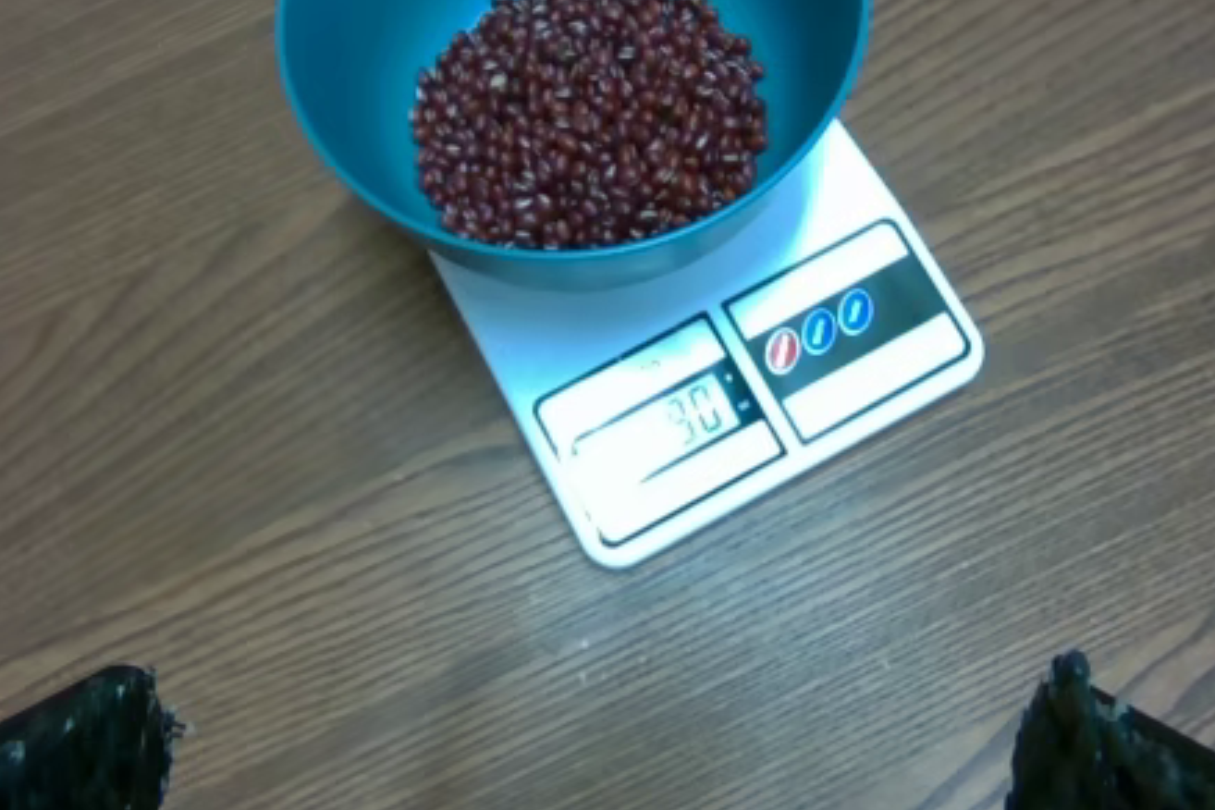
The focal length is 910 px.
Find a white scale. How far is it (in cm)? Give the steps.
Pixel: (692, 381)
Opposite edges: (518, 420), (905, 214)
Span in the image = √((905 − 518)² + (420 − 214)²) = 438 px
Physical span ≈ 15.1 cm
Depth = focal length × physical span / span in the image = 910 × 15.1 / 438 = 31.4 cm
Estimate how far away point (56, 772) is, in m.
0.08
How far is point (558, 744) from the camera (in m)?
0.29
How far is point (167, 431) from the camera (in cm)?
33.2
